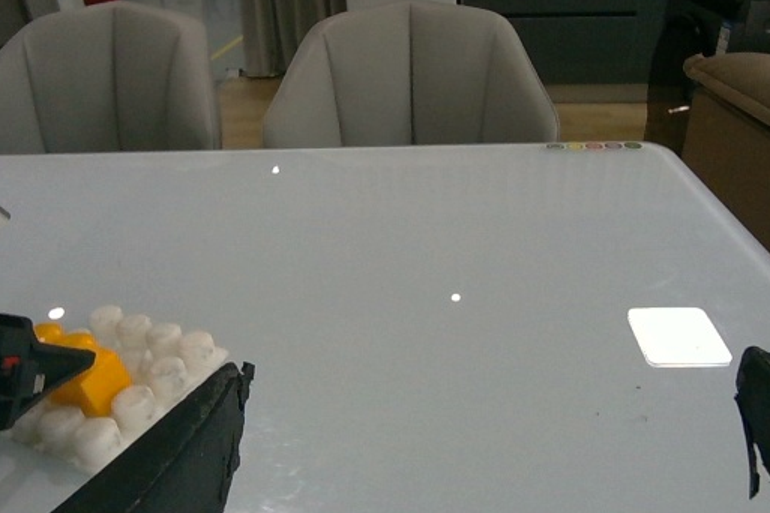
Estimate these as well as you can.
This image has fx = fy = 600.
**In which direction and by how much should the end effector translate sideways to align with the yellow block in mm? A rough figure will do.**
223 mm to the left

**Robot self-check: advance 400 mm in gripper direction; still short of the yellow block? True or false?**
false

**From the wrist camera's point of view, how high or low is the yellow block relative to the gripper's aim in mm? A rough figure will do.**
216 mm down

